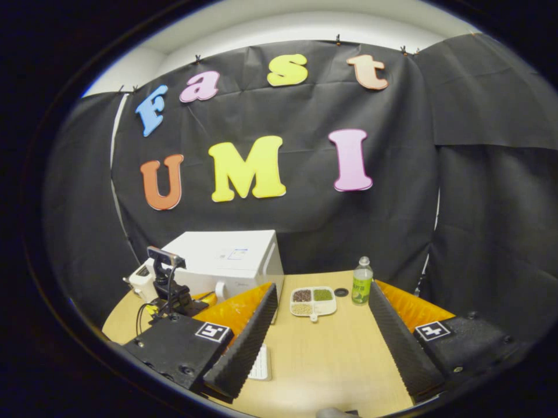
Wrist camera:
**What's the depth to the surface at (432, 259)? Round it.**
Approximately 27 inches.

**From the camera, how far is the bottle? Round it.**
Approximately 19 inches.

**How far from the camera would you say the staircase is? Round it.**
Not visible.

